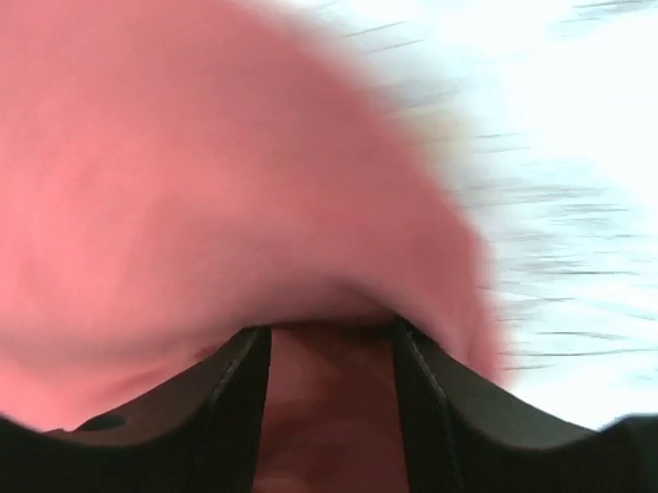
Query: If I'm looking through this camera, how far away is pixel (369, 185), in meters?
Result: 0.152 m.
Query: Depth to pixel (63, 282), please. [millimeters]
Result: About 178 mm.
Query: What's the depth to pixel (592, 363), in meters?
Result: Roughly 0.161 m from the viewpoint.
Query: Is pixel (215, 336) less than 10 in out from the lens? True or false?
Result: True
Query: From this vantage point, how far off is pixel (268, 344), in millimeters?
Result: The depth is 139 mm.
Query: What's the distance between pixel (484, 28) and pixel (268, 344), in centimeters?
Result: Best guess: 10.3 cm.
